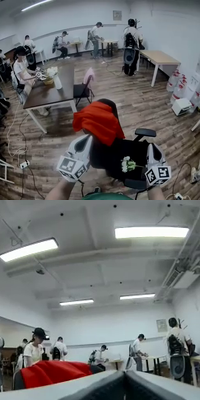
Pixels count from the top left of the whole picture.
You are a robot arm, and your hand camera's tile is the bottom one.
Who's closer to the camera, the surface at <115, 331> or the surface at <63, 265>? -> the surface at <63, 265>
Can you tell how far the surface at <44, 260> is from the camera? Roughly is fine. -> ~3.4 m
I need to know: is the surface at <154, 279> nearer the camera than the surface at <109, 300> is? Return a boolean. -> true
